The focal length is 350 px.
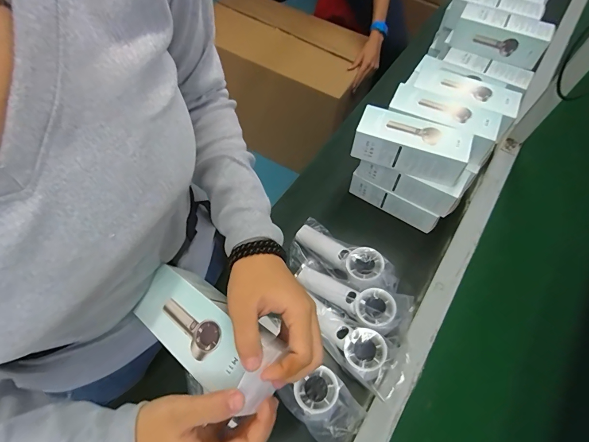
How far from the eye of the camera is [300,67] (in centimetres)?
126.9

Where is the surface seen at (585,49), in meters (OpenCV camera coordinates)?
(0.604, -0.355, 0.726)

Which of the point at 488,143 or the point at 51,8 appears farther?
the point at 488,143

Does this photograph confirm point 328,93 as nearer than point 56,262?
No

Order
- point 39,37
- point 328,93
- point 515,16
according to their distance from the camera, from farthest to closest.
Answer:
1. point 328,93
2. point 515,16
3. point 39,37

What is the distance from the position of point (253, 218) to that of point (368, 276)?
0.27m

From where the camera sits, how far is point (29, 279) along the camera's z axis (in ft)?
0.62

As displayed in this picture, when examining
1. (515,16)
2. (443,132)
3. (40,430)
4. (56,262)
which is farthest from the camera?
(515,16)

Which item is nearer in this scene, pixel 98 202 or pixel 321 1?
pixel 98 202

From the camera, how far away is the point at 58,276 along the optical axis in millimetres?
202

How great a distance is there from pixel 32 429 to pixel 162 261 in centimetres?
16.8

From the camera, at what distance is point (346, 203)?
2.220ft

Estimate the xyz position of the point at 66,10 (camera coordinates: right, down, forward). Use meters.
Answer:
(-0.110, -0.101, 0.169)

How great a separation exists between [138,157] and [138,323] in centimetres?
22.4

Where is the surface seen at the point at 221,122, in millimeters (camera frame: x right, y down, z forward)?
(-78, -105, 373)

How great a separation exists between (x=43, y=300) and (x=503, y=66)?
2.705 feet

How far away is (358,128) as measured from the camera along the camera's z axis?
515mm

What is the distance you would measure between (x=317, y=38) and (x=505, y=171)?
34.81 inches

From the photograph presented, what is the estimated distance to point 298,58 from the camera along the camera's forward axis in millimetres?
1278

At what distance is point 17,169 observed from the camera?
0.17 m

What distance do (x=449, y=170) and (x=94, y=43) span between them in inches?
18.35

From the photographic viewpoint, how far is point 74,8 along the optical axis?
0.565ft

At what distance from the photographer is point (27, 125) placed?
0.17 meters
